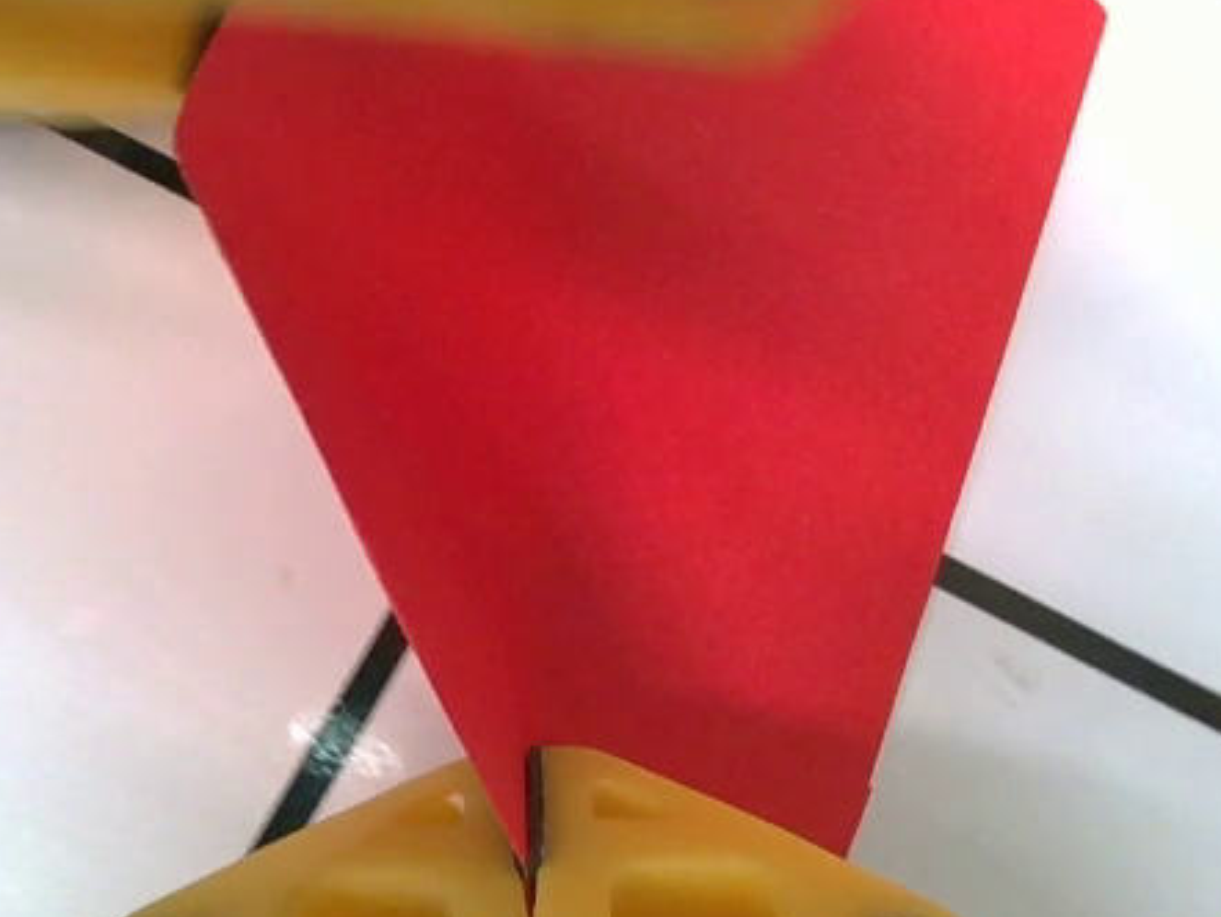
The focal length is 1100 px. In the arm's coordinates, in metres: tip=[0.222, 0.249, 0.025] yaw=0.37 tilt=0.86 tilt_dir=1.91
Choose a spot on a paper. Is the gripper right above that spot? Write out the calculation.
Paper: pixel (647, 352)
Going straight down, the gripper lands at: (525, 825)
Offset right in the picture ≈ 0.015 m
Offset up in the picture ≈ 0.050 m
Picture right, in the arm's axes = (cos(yaw), sin(yaw)) = (cos(0.37), sin(0.37)) = (0.932, 0.362)
Picture up, in the arm's axes = (-sin(yaw), cos(yaw)) = (-0.362, 0.932)
Move = offset right * picture right + offset up * picture up = 0.015 * (0.932, 0.362) + 0.050 * (-0.362, 0.932) = (-0.004, 0.052) m
Target = tip + move = (0.222, 0.249) + (-0.004, 0.052) = (0.218, 0.301) m
Distance to move = sqrt((-0.004)^2 + 0.052^2) = 0.052 m
Lined up (within 0.02 m)? 0.052 >= 0.02, so no
